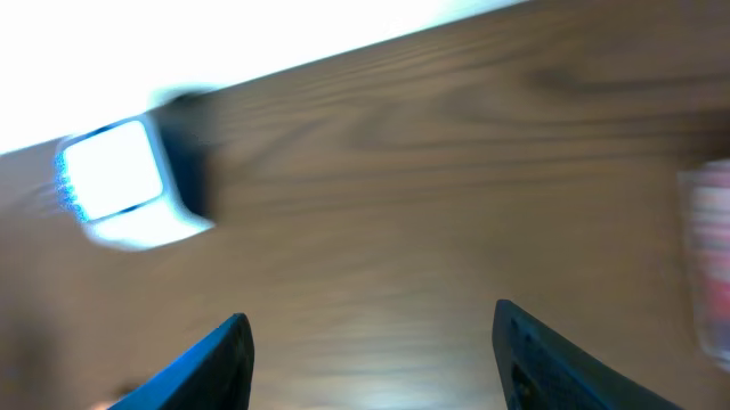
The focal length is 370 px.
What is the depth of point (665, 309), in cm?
25.4
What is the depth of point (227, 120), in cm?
39.7
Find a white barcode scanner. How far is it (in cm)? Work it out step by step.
Pixel: (130, 183)
Edges: (115, 123), (150, 247)
Apparent span = sqrt((150 - 115)^2 + (247 - 123)^2) = 129 px
Actual span: about 12.3 cm
Distance = focal length * actual span / apparent span = 370 * 12.3 / 129 = 35.3 cm
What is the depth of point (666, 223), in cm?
26.1
